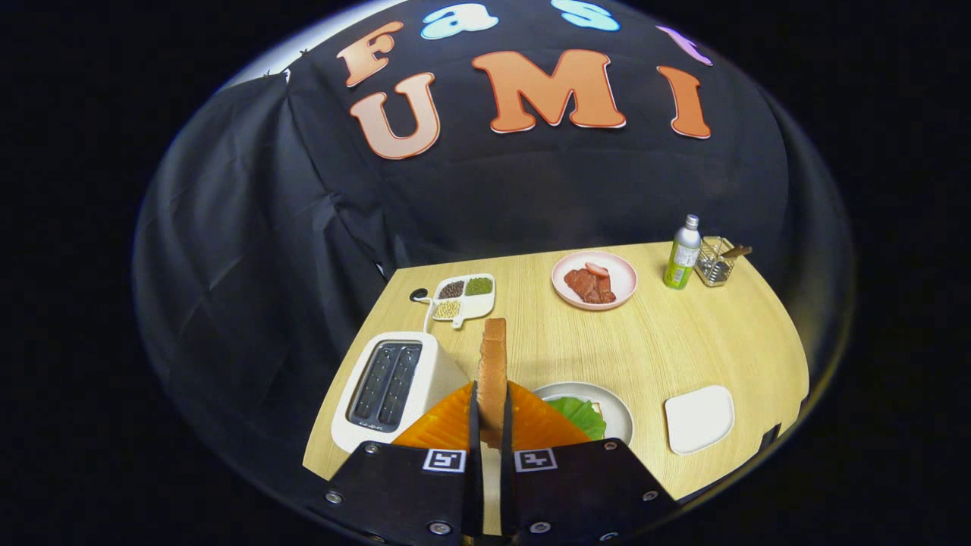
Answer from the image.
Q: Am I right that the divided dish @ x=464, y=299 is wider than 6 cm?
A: Yes
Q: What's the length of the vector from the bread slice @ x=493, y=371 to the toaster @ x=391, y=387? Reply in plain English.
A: Somewhere around 18.4 cm.
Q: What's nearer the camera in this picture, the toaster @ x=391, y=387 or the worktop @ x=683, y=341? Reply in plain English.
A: The toaster, I think.
